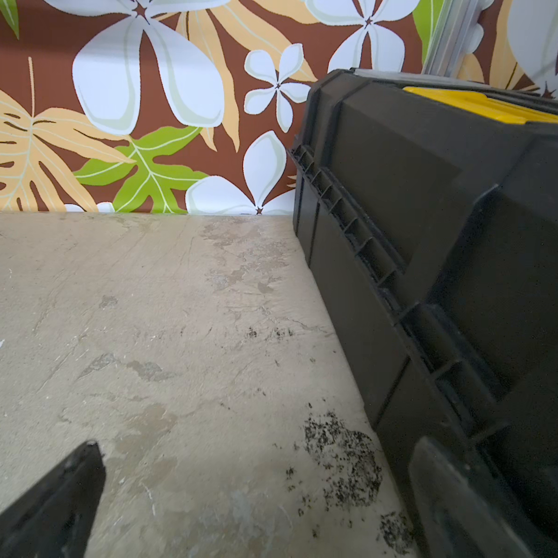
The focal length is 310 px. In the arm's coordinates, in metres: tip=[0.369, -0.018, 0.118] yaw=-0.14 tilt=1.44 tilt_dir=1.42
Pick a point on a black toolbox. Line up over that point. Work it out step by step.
Black toolbox: pixel (488, 242)
Going straight down, the gripper lands: below the picture
Error right in the picture ≈ 0.088 m
Error up in the picture ≈ 0.059 m
Picture right, in the arm's axes = (cos(yaw), sin(yaw)) = (cos(-0.14), sin(-0.14)) = (0.990, -0.140)
Picture up, in the arm's axes = (-sin(yaw), cos(yaw)) = (0.140, 0.990)
Move = error right × picture right + error up × picture up = 0.088 × (0.990, -0.140) + 0.059 × (0.140, 0.990) = (0.095, 0.046) m
Goal = tip + move = (0.369, -0.018) + (0.095, 0.046) = (0.464, 0.028) m
Distance to move = √(0.095² + 0.046²) = 0.106 m
Lined up already (within 0.02 m)? 0.106 ≥ 0.02, so no
